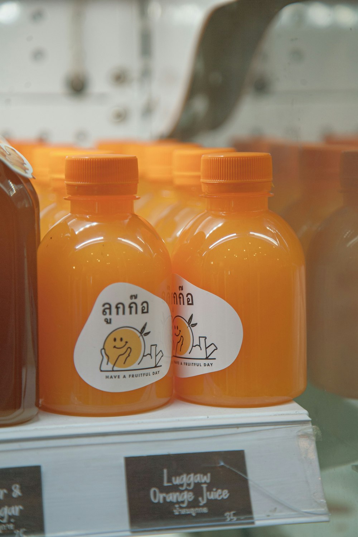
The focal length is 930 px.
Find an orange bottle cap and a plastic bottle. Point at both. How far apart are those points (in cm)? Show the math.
Orange bottle cap: pixel (101, 174), depth ≈ 49.6 cm
Plastic bottle: pixel (102, 298), depth ≈ 49.5 cm
Offset across the image ≈ 6.6 cm
Depth offset = 49.6 - 49.5 = 0.1 cm
Total distance = √(offset across the image² + depth offset²) = √(6.6² + 0.1²) = 6.6 cm
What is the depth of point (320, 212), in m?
0.613
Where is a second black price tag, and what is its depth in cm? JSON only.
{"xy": [188, 490], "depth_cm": 48.6}
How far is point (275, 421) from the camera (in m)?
0.500
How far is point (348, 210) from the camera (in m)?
0.568
